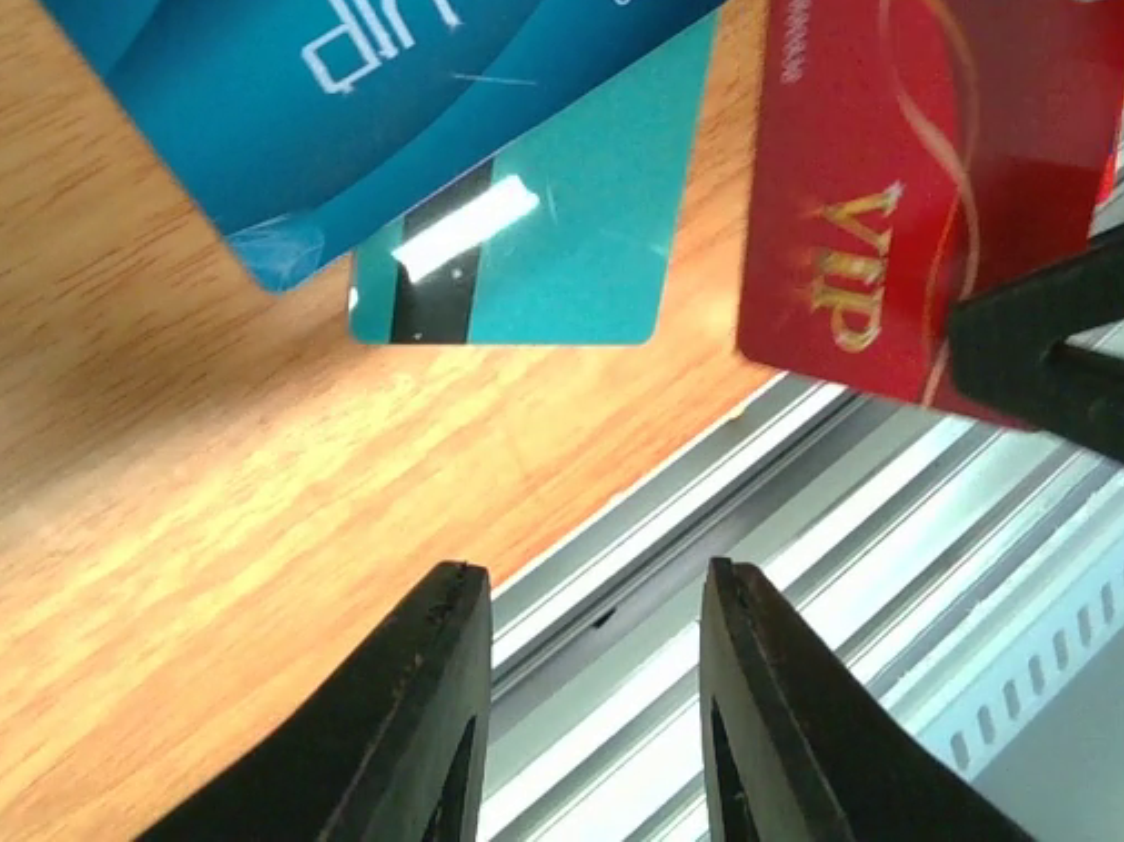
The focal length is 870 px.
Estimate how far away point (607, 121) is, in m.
0.134
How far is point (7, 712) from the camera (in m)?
0.118
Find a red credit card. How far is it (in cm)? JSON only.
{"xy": [945, 96], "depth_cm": 13.2}
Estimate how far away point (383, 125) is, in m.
0.117
